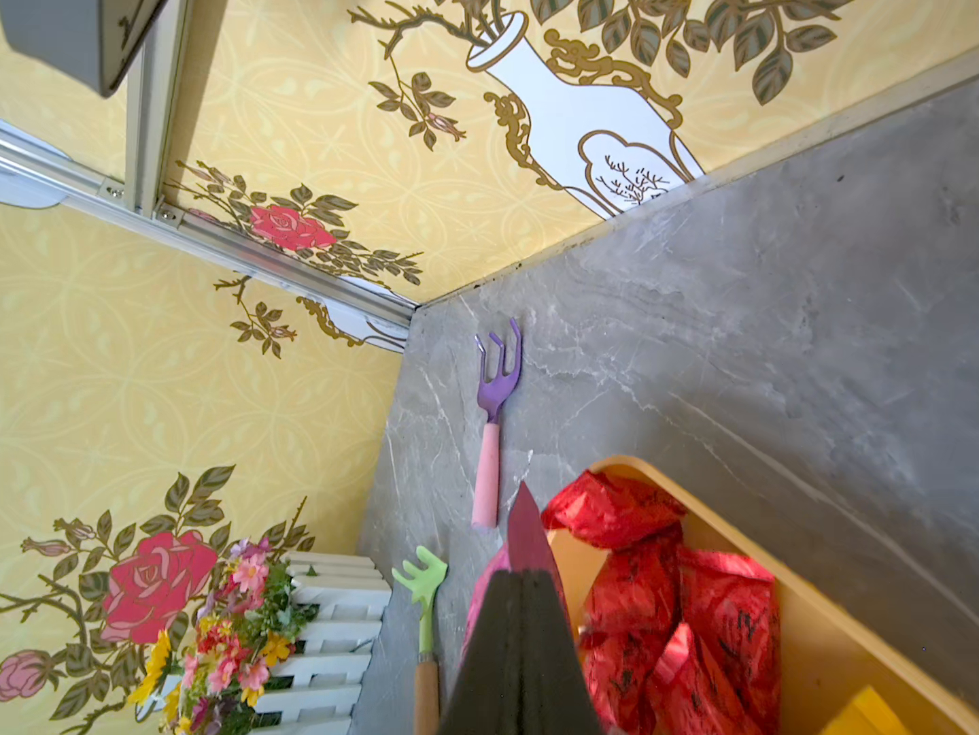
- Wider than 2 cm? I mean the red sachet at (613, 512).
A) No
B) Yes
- B
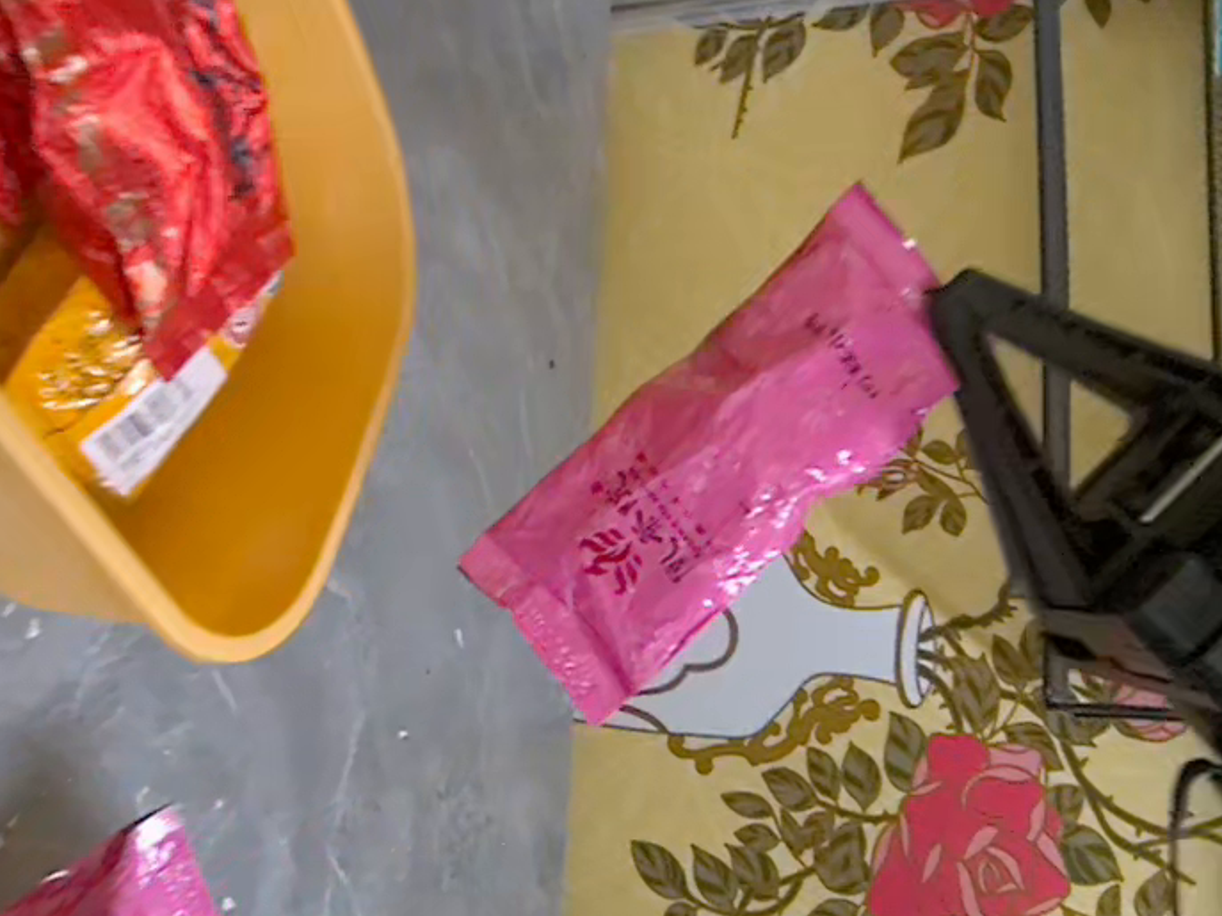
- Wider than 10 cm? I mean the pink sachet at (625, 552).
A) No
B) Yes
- A
